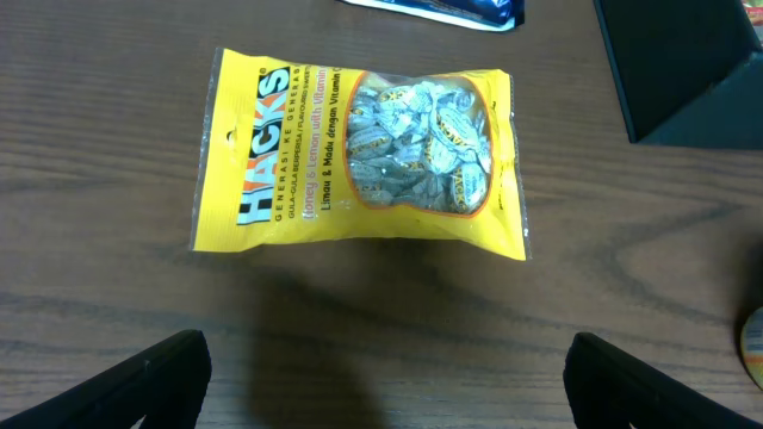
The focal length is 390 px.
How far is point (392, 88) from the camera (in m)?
0.198
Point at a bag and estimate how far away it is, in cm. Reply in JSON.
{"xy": [351, 154], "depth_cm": 18.6}
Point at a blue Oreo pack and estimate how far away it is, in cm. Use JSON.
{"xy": [491, 22], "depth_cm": 26.2}
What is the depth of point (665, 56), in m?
0.214
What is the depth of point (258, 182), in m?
0.192
